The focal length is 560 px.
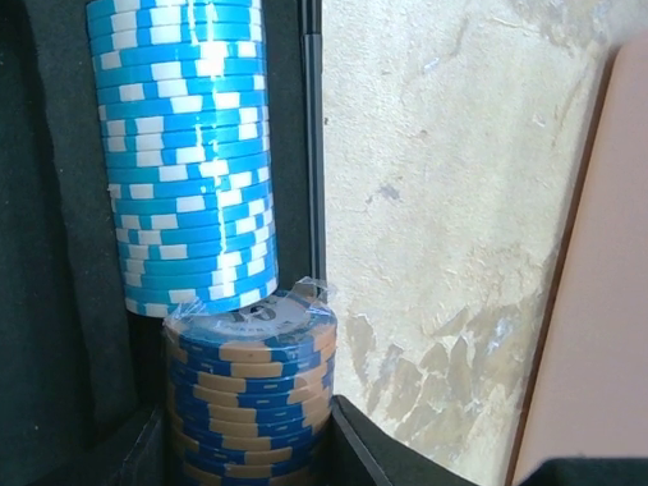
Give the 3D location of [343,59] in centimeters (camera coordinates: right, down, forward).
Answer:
(0.6, -6.7, 20.8)

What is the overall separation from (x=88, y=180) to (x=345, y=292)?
0.437ft

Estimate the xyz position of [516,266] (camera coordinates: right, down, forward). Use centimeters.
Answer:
(9.5, 1.2, 28.8)

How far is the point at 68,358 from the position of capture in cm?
13.9

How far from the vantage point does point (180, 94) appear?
10.9cm

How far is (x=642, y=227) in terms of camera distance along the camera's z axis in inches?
10.43

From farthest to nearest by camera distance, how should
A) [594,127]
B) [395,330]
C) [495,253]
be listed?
[594,127] → [495,253] → [395,330]

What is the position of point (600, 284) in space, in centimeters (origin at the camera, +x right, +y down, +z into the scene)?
(13.0, 2.0, 28.0)

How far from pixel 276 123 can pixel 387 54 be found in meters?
0.099

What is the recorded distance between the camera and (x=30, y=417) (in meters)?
0.137

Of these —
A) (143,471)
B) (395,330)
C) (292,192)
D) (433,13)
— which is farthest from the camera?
(395,330)

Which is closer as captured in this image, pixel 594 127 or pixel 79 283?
pixel 79 283

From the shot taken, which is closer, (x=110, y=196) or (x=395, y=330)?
(x=110, y=196)

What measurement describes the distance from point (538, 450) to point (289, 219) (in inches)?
8.98

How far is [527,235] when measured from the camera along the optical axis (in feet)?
0.942

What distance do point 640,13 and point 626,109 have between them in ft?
0.198

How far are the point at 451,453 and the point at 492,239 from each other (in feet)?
0.365

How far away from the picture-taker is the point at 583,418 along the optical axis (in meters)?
0.279

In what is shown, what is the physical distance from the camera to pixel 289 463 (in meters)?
0.114

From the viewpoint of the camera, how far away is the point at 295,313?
0.125 meters

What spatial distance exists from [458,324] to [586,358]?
66 millimetres

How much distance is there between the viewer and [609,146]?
28.4 centimetres
